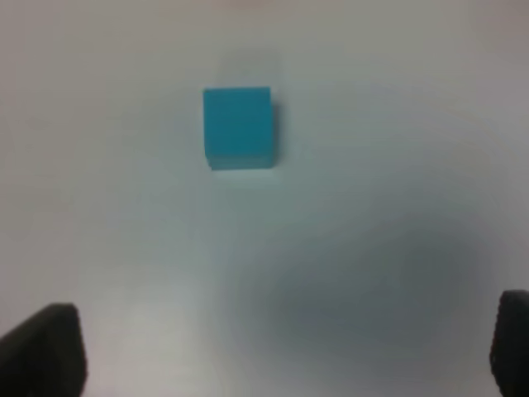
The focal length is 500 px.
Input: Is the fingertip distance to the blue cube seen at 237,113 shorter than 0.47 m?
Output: Yes.
